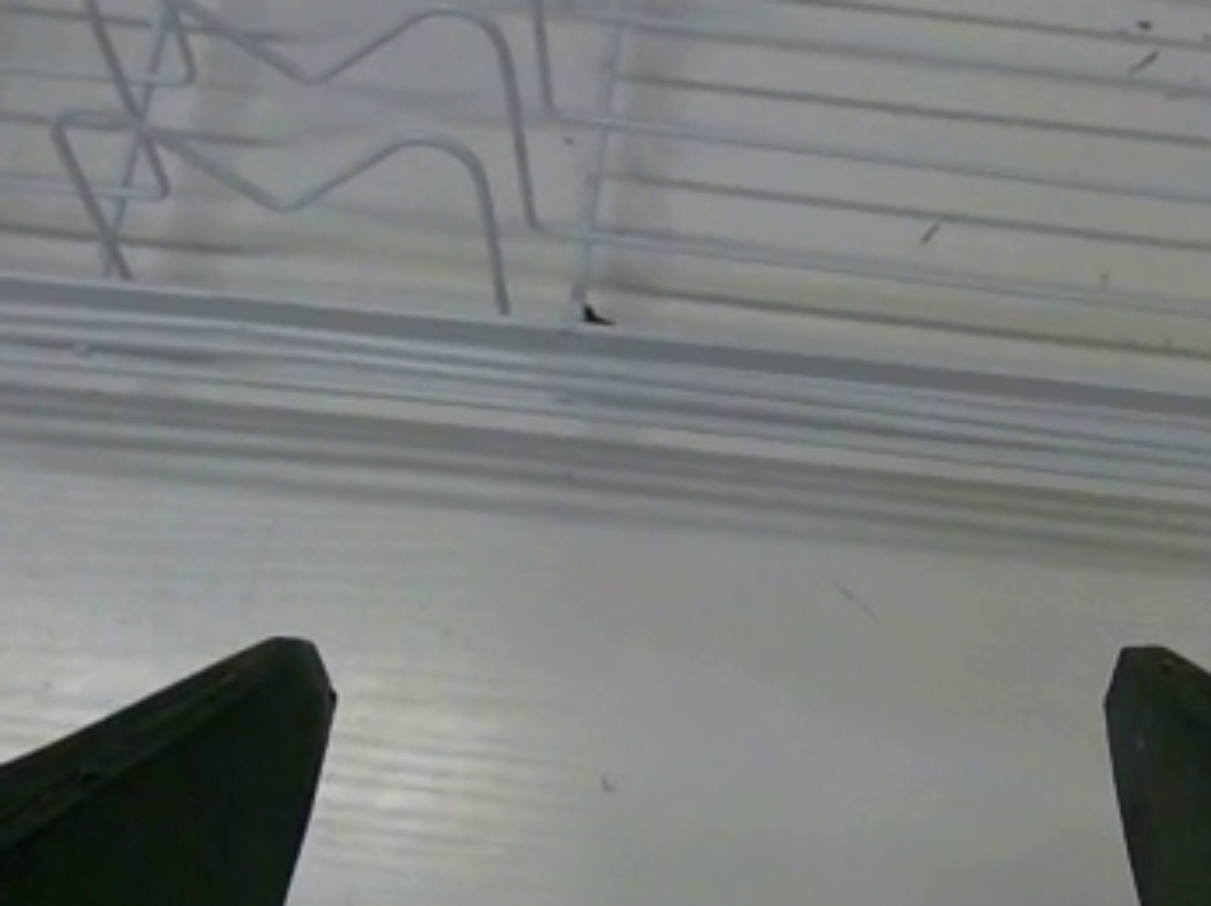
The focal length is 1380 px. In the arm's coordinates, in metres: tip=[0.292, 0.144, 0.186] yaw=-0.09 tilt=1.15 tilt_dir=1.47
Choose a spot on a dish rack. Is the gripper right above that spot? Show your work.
Dish rack: pixel (1072, 75)
Going straight down, the gripper lands at: (724, 791)
Error right in the picture ~ 0.091 m
Error up in the picture ~ 0.189 m
Picture right, in the arm's axes = (cos(yaw), sin(yaw)) = (cos(-0.09), sin(-0.09)) = (0.996, -0.090)
Picture up, in the arm's axes = (-sin(yaw), cos(yaw)) = (0.090, 0.996)
Move = error right * picture right + error up * picture up = 0.091 * (0.996, -0.090) + 0.189 * (0.090, 0.996) = (0.108, 0.180) m
Goal = tip + move = (0.292, 0.144) + (0.108, 0.180) = (0.400, 0.324) m
Distance to move = sqrt(0.108**2 + 0.180**2) = 0.210 m
Lined up (within 0.02 m)? 0.210 >= 0.02, so no
